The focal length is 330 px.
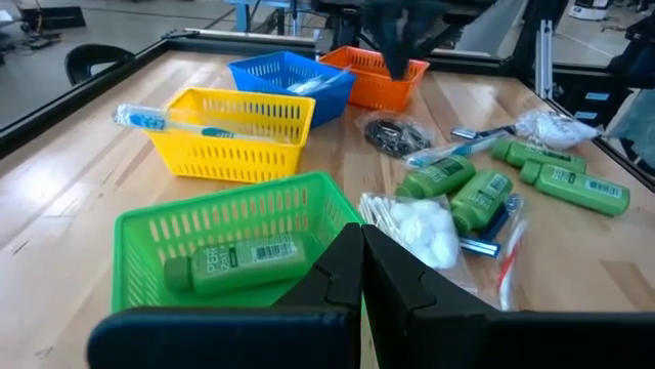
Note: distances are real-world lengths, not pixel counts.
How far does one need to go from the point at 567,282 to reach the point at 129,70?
0.679m

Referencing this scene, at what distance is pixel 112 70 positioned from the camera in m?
0.537

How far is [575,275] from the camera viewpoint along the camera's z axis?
0.280 meters

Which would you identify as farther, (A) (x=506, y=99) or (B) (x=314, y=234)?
(A) (x=506, y=99)

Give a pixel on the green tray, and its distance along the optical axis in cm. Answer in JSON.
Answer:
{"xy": [155, 219], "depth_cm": 22.9}

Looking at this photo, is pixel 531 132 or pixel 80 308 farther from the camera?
pixel 531 132

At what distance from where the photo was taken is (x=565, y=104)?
725 mm

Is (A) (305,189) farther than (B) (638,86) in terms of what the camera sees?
No

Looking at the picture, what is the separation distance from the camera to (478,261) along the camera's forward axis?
0.286 meters

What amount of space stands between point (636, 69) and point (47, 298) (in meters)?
1.005

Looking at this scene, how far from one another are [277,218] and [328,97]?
229 millimetres

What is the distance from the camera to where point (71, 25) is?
352.9 cm

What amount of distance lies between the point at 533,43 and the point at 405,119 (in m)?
0.389

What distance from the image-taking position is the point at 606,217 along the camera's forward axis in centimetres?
34.4

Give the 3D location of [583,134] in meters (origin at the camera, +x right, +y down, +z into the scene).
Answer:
(0.348, -0.072, 0.449)

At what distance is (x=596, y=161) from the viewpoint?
1.434 ft

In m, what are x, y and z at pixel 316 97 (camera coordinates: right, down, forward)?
(-0.017, -0.116, 0.428)

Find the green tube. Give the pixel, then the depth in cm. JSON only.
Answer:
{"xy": [241, 262], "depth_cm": 23.2}

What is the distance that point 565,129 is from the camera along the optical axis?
17.51 inches
